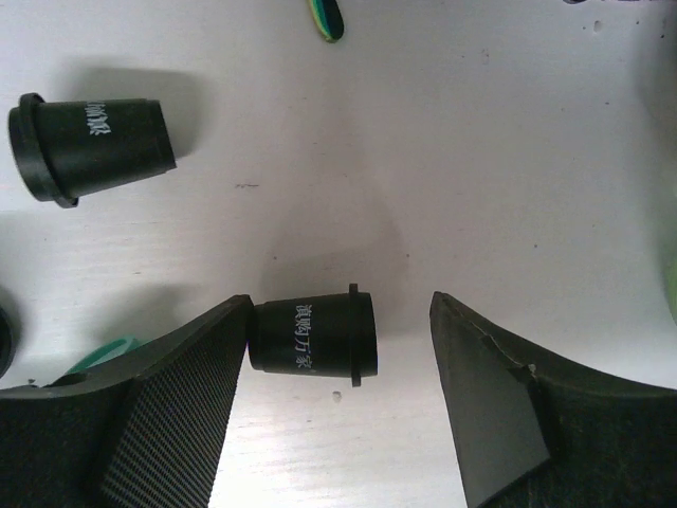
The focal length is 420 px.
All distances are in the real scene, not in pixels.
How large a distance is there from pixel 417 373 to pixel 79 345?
0.132 m

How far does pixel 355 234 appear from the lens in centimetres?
16.8

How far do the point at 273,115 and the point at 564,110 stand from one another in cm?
12.5

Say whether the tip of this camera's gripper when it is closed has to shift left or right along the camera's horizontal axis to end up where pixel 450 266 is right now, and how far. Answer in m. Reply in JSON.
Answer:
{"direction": "right", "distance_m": 0.051}

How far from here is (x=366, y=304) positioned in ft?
0.467

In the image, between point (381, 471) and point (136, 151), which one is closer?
point (136, 151)

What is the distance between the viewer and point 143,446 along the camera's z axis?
74mm

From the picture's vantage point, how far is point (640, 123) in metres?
0.184

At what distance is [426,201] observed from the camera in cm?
17.2

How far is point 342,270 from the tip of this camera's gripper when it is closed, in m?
0.023

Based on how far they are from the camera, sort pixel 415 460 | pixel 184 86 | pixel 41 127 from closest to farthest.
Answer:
1. pixel 41 127
2. pixel 184 86
3. pixel 415 460

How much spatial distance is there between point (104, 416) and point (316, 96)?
136 millimetres

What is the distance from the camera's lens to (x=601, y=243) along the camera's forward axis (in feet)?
0.605

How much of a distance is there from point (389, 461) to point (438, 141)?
13.6cm

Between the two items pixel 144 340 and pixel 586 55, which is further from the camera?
pixel 586 55

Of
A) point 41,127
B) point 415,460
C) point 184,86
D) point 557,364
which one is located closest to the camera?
point 557,364

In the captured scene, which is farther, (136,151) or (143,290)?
(143,290)

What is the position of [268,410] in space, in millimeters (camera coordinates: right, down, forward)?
(-29, 61, 166)

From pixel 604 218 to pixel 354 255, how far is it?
11.5cm

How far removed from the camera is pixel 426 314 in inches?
6.84

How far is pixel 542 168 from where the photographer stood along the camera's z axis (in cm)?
17.8

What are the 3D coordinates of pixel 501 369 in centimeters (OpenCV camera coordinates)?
(3.2, 2.3, 8.3)

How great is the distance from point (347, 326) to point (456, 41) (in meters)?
0.125

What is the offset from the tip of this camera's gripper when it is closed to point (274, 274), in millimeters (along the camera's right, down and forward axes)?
(-21, -11, 15)

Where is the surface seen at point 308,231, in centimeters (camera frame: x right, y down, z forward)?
(-1.3, -1.0, 16.5)

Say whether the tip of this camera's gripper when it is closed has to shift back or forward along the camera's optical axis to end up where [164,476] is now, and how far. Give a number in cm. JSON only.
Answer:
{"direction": "back", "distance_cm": 6.7}

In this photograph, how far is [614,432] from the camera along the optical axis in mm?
50
